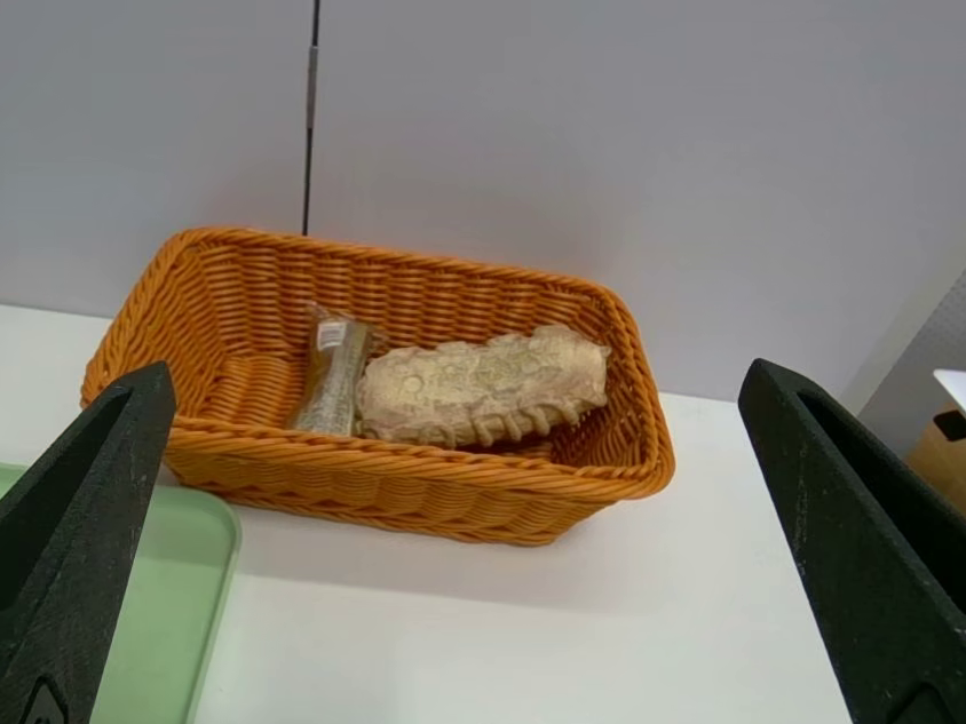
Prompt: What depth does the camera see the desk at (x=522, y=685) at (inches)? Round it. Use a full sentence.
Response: Looking through the camera, the desk at (x=522, y=685) is about 14 inches away.

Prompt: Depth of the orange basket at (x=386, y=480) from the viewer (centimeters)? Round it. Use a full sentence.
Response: Looking through the camera, the orange basket at (x=386, y=480) is about 37 centimeters away.

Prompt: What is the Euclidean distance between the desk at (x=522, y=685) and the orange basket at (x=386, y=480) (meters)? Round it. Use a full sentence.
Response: The distance of the desk at (x=522, y=685) from the orange basket at (x=386, y=480) is about 0.12 meters.

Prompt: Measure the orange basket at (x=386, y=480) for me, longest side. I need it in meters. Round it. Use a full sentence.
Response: The length of the orange basket at (x=386, y=480) is about 0.29 meters.

